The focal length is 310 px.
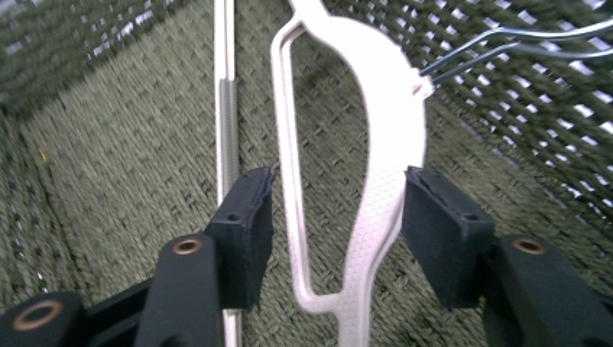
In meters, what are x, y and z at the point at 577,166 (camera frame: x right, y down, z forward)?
(0.139, -0.003, 0.160)

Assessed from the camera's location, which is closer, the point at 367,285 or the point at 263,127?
the point at 367,285

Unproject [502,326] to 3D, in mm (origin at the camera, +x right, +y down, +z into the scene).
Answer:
(40, 31, 64)

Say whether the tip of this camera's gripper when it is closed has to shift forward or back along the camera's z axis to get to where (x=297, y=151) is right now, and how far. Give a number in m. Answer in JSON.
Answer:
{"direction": "forward", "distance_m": 0.090}

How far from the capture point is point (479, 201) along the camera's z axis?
18.1 centimetres

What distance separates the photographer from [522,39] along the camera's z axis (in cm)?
13.2

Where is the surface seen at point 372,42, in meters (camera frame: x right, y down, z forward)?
(0.027, -0.055, 0.131)

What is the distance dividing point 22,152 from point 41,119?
0.121 feet

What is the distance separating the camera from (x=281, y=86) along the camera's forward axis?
210 mm

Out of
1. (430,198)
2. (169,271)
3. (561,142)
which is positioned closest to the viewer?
(169,271)

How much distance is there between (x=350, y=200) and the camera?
0.192 metres

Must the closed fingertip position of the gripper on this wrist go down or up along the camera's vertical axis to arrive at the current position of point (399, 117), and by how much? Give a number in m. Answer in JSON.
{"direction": "up", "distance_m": 0.028}

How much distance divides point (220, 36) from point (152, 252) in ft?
0.554

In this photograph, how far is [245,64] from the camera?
23.8cm

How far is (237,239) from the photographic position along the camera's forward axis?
0.237 feet

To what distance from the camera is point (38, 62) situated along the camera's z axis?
0.239m

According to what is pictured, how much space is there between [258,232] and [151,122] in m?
0.195

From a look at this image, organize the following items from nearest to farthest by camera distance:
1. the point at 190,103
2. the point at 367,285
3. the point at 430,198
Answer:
the point at 430,198 < the point at 367,285 < the point at 190,103

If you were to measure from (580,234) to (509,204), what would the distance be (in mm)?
36

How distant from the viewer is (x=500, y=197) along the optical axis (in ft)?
0.591

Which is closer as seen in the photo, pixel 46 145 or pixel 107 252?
pixel 107 252

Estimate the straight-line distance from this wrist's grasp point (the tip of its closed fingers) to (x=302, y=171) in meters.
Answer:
0.091

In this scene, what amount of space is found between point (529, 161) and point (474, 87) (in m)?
0.054

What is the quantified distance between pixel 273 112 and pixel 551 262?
0.609ft

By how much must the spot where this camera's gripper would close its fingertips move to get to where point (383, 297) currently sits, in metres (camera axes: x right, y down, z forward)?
(0.033, 0.060, 0.058)

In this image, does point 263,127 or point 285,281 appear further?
point 263,127

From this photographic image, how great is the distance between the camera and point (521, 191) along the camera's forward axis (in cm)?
17.9
